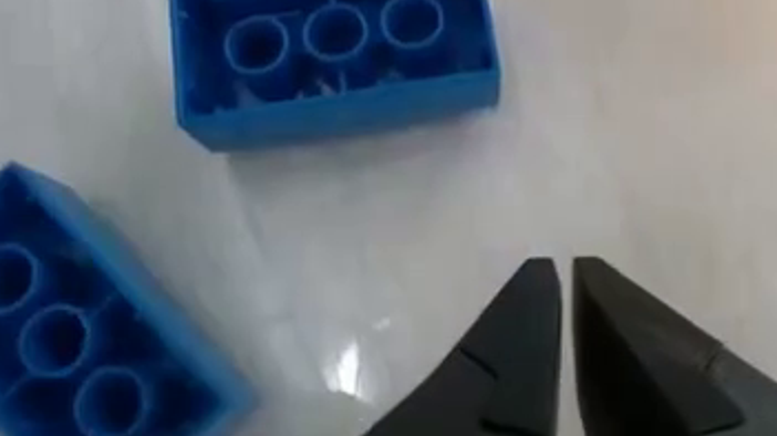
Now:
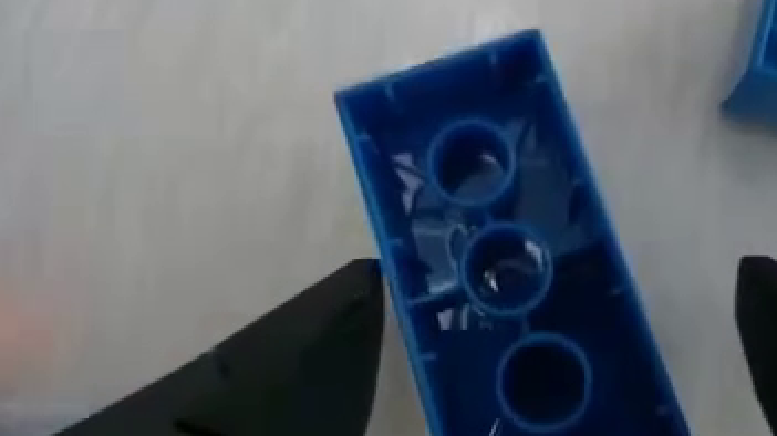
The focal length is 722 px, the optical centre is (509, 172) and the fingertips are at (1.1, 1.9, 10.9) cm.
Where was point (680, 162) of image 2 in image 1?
[206, 197]
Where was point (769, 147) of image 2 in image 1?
[257, 159]
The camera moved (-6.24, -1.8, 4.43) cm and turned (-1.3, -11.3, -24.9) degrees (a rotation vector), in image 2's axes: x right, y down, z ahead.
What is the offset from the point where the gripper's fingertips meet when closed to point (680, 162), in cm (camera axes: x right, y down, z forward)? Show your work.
Same point in image 1: (206, 197)
Lens distortion: small
With the camera's turn undone = (206, 197) rotated by (1.3, 11.3, 24.9) degrees = (378, 87)
Disparity in x = 378 - 680 = -302 px
Pixels from centre = 378 - 509 = -131 px
Depth = (focal length * move right - pixels from centre * move ahead) / disparity = (722 * (-6.24) - (-131) * 4.43) / (-302) = (-4505.28 - (-580.33)) / (-302) = -3924.95 / (-302) = 13.0 cm
Right of the camera = (x - centre x) * depth / focal length = (680 - 509) * 13.0 / 722 = 3.1 cm
Down from the camera = (y - centre y) * depth / focal length = (162 - 172) * 13.0 / 722 = -0.2 cm
From the fingertips = (right, down, depth) - fingertips = (3.1, -0.2, 13.0) - (1.1, 1.9, 10.9) = (2.0, -2.1, 2.1) cm
Between the fingers? no
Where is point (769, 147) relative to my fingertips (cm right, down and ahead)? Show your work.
Same point in image 1: (257, 159)
Lens distortion: small
With the camera's turn undone = (257, 159) rotated by (1.3, 11.3, 24.9) degrees = (434, 73)
Disparity in x = 434 - 769 = -335 px
Pixels from centre = 434 - 509 = -75 px
Depth = (focal length * move right - pixels from centre * move ahead) / disparity = (722 * (-6.24) - (-75) * 4.43) / (-335) = (-4505.28 - (-332.25)) / (-335) = -4173.03 / (-335) = 12.5 cm
Right of the camera = (x - centre x) * depth / focal length = (769 - 509) * 12.5 / 722 = 4.5 cm
Down from the camera = (y - centre y) * depth / focal length = (147 - 172) * 12.5 / 722 = -0.4 cm
From the fingertips = (right, down, depth) - fingertips = (4.5, -0.4, 12.5) - (1.1, 1.9, 10.9) = (3.4, -2.3, 1.6) cm
Between the fingers? no
